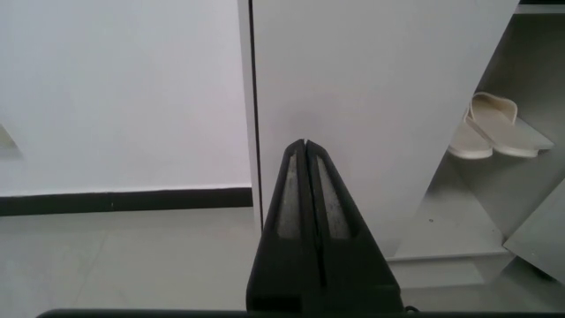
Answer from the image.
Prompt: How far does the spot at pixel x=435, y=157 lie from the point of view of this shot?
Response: Close to 13.7in.

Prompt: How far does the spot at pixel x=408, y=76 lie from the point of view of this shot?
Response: Close to 10.7in.

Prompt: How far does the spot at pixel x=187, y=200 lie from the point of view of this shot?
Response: Close to 28.5in.

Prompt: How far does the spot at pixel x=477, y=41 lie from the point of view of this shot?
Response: Close to 10.1in.

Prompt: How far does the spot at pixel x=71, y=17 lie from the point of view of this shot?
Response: Close to 18.0in.

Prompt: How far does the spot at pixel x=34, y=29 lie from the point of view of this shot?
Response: Close to 18.3in.

